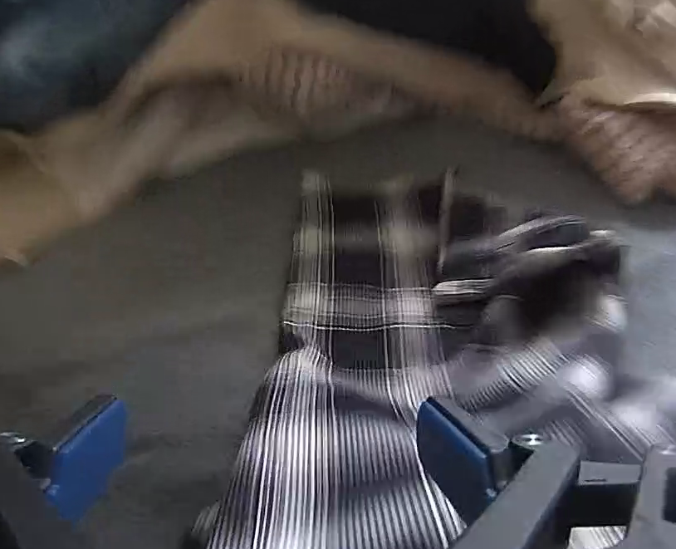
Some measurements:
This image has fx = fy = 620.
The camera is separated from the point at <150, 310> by 34.2 cm.
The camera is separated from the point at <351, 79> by 44.0 cm.
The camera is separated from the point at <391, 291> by 32.7 cm.
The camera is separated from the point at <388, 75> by 44.2 cm.
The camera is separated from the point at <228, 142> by 46.0 cm.
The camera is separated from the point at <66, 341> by 32.8 cm.
